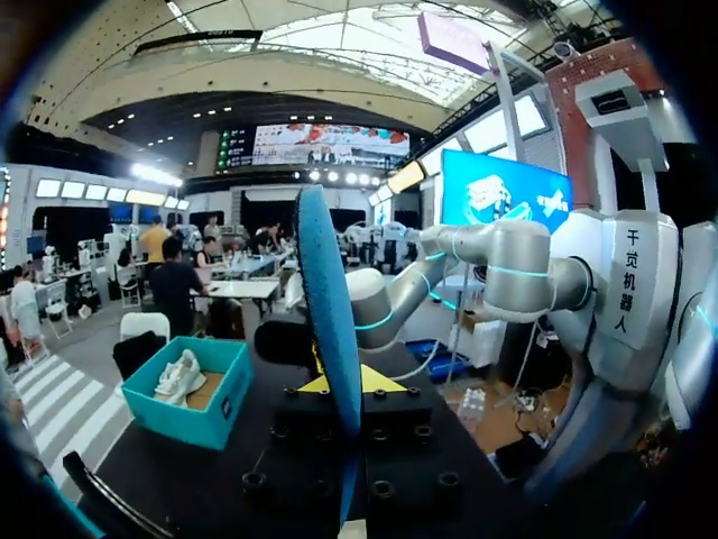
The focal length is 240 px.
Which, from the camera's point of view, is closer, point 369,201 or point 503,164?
point 503,164

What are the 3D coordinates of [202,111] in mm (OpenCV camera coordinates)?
(-4006, -4248, 4076)

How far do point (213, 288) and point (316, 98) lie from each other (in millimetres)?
4988

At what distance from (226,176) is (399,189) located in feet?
16.83

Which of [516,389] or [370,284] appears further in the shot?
[516,389]

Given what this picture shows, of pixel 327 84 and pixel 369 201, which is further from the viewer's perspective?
pixel 369 201

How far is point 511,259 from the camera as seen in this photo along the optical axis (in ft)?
1.07

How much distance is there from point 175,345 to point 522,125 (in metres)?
3.63

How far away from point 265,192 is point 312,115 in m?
2.63

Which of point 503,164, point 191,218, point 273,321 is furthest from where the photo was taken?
point 191,218

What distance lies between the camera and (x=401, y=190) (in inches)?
230.65

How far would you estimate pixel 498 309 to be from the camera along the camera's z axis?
1.153ft

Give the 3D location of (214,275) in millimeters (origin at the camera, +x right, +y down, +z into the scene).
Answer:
(-1784, 5, 2612)

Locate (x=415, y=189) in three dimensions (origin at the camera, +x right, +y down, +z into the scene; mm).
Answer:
(1540, -2245, 5790)

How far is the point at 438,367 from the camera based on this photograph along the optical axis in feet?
6.12

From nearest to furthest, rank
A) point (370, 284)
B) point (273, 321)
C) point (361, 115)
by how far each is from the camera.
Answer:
point (273, 321) < point (370, 284) < point (361, 115)

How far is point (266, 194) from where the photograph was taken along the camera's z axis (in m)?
6.33

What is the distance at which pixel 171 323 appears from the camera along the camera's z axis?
139.8 cm

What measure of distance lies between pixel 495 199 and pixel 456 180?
280 millimetres

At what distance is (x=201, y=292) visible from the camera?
68.71 inches

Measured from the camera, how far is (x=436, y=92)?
421.8cm

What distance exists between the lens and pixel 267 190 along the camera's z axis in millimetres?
6317

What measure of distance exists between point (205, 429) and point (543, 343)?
87.44 inches
